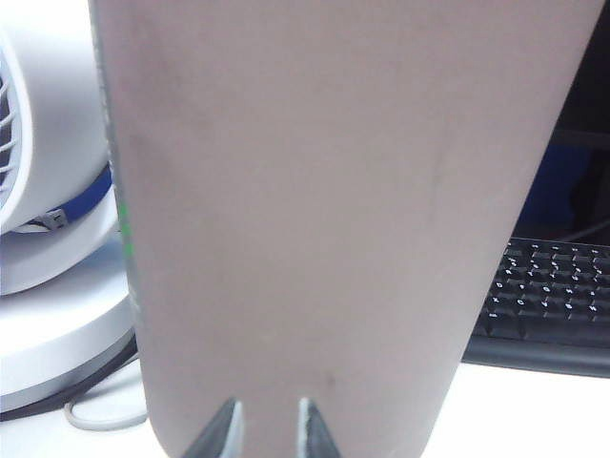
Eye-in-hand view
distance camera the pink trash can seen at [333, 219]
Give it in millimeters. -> 118 mm or so.
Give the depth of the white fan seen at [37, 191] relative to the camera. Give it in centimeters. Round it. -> Approximately 25 cm.
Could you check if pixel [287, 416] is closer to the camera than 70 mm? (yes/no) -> No.
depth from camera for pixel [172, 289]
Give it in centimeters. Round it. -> 14 cm.
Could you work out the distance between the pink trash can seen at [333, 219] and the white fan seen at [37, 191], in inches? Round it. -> Straight line: 8 in.
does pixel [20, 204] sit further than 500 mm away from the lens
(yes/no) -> No.
